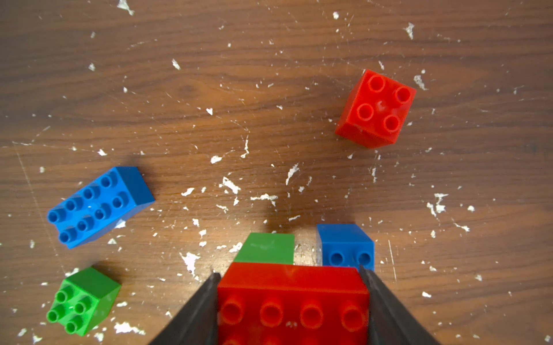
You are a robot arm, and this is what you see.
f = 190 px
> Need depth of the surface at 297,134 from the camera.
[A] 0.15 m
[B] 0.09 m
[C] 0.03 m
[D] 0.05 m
[A] 0.15 m
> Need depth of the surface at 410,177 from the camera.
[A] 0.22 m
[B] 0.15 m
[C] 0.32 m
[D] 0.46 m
[B] 0.15 m
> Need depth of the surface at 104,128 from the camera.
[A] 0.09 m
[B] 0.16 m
[B] 0.16 m
